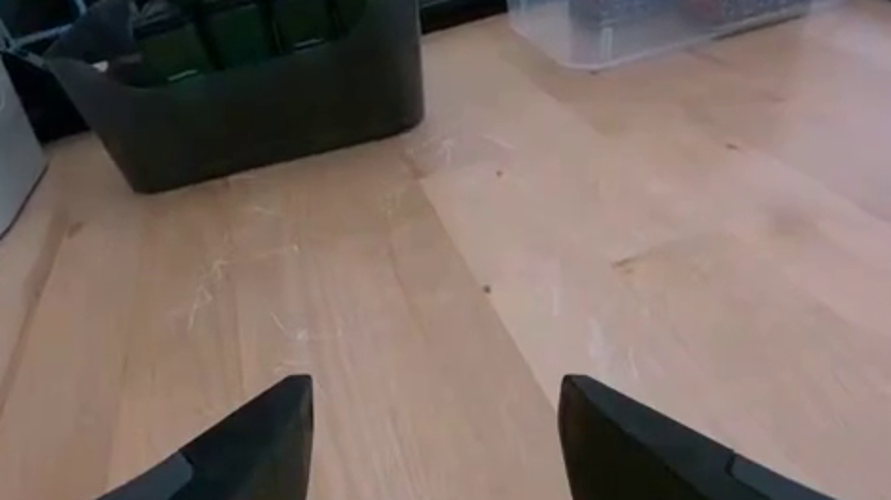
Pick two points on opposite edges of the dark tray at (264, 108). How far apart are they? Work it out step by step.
Actual size ≈ 18.2 cm
Edges: (76, 104), (420, 36)
Size in pixels = √((420 - 76)² + (104 - 36)²) = 351 px
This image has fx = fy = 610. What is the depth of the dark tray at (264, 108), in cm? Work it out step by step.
Distance = focal length · actual size / size in pixels = 610 · 18.2 / 351 = 31.6 cm
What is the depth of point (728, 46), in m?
0.350
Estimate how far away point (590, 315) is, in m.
0.208
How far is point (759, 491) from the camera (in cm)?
6.4
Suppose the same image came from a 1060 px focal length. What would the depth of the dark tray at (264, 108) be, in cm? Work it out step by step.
Distance = focal length · actual size / size in pixels = 1060 · 18.2 / 351 = 55.0 cm
